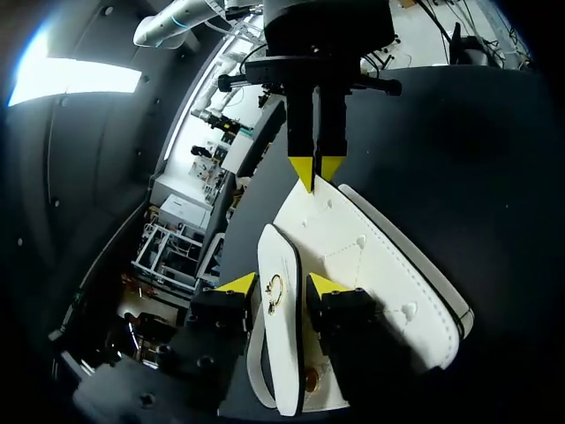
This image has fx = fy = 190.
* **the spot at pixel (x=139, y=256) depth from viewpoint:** 2.5 m
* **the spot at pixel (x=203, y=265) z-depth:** 1.5 m
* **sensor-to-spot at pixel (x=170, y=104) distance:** 3.8 m
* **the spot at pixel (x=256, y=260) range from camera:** 0.4 m
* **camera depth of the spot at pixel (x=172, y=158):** 4.7 m
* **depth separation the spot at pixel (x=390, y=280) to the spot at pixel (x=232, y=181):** 2.2 m
